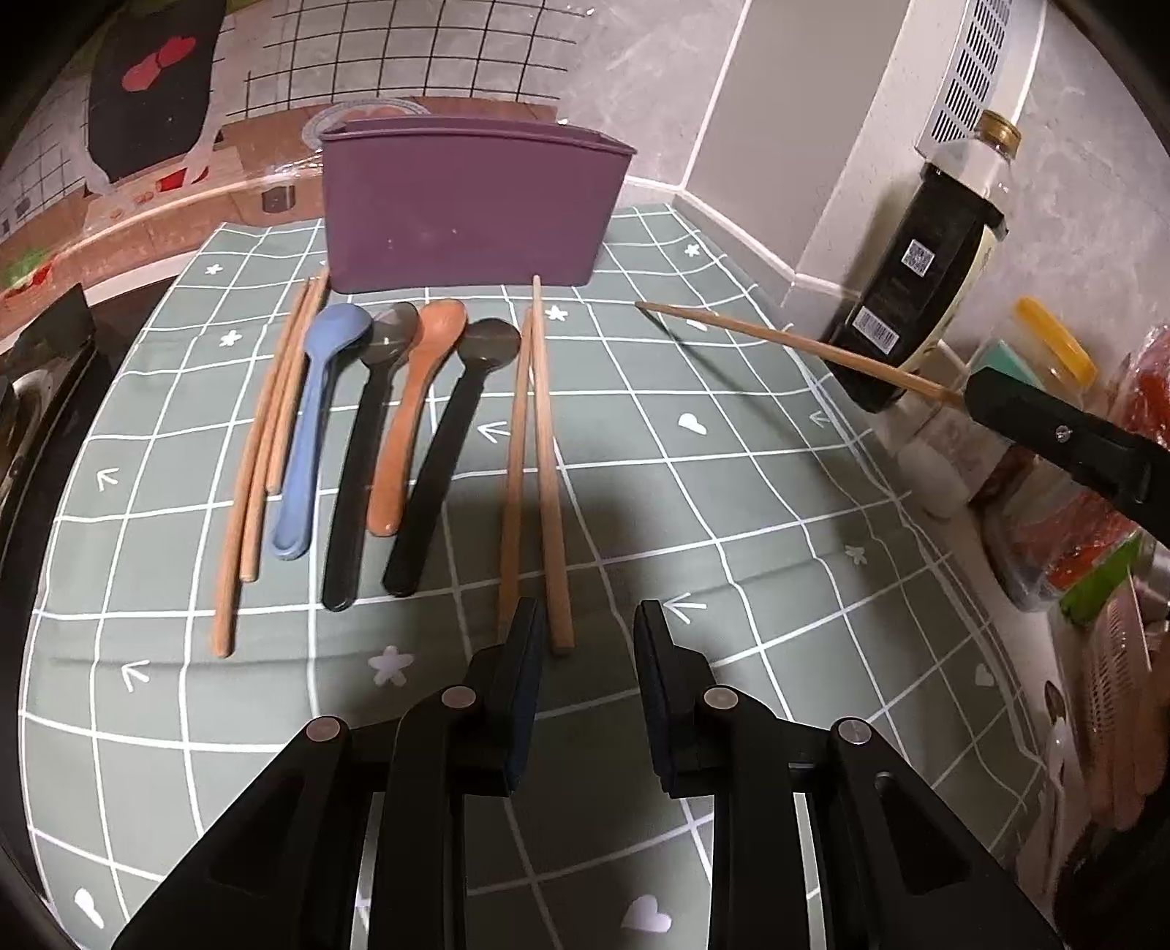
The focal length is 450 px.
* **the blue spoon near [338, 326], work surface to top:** 0.6 inches
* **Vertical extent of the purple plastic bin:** 4.1 inches
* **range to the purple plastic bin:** 8.0 inches
